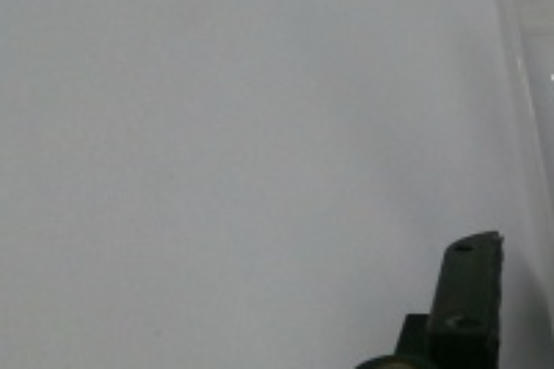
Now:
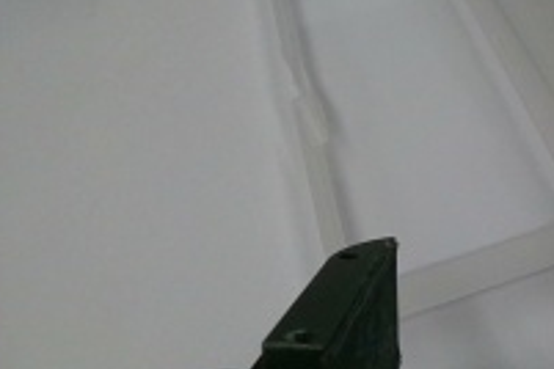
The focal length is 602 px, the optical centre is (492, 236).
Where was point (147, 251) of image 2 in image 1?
out of view
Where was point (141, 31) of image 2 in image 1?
out of view
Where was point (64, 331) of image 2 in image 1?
out of view
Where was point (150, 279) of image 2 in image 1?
out of view
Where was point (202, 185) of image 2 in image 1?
out of view
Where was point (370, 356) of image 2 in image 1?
on the gripper
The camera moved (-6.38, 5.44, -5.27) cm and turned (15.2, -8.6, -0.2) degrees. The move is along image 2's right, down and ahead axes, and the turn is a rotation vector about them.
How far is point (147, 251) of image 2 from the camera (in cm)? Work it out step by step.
Same point in image 1: out of view, so can't triangulate
Depth by eye ≈ 17.7 cm
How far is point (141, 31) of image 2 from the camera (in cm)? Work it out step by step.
Same point in image 1: out of view, so can't triangulate
Depth by eye ≈ 24.2 cm
